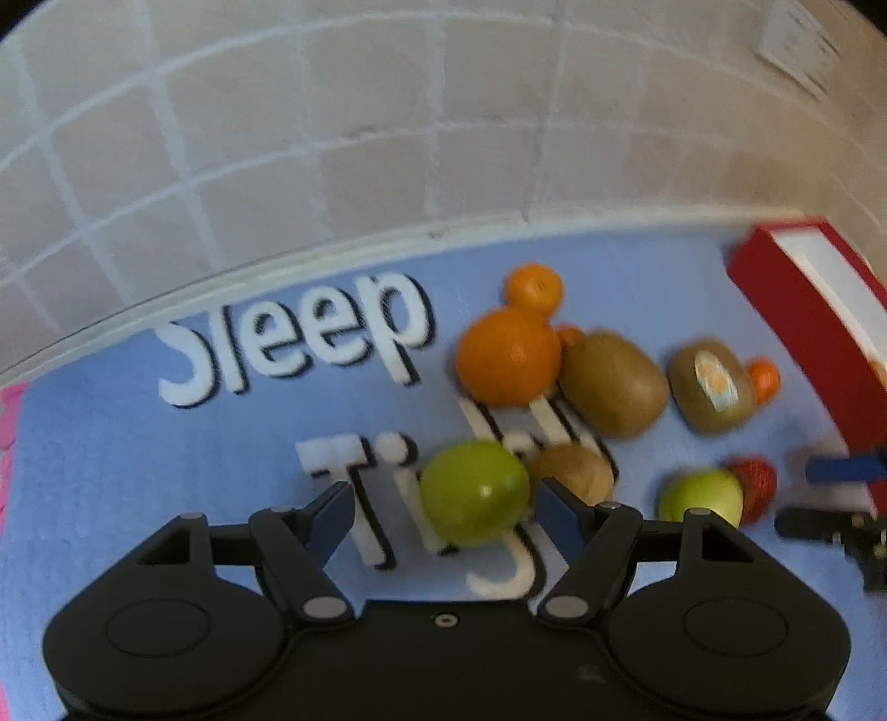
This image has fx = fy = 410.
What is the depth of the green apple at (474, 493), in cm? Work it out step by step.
Physical size ≈ 4.9 cm
Edges: (425, 511), (528, 474)
Apparent size = sqrt((528 - 425)^2 + (511 - 474)^2) = 109 px
Depth = focal length * physical size / apparent size = 410 * 4.9 / 109 = 18.4 cm
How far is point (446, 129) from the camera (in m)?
0.22
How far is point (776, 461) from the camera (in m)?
0.22
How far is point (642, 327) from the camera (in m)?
0.27
